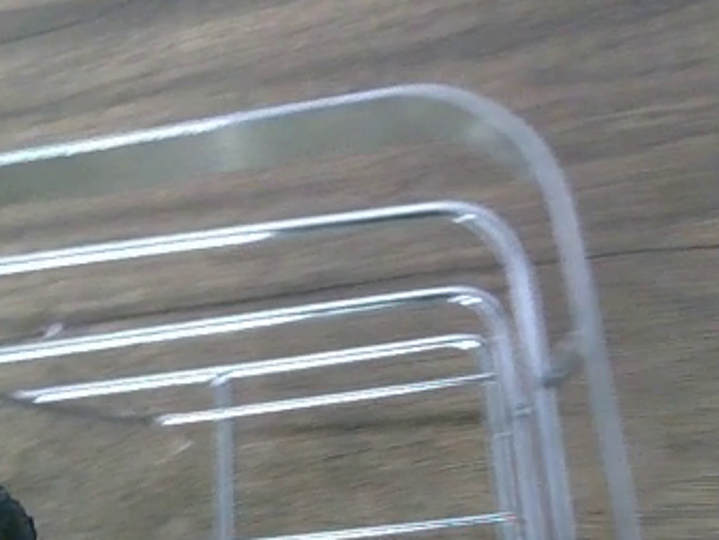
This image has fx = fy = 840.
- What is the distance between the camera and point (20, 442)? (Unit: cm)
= 24.0
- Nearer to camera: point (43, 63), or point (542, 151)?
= point (542, 151)
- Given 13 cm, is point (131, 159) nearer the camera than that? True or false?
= False
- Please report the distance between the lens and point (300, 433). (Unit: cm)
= 22.3
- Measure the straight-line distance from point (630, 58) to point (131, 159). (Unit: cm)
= 15.3
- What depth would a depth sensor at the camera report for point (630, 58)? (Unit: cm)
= 23.4
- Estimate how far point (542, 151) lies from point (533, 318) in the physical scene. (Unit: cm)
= 4.7
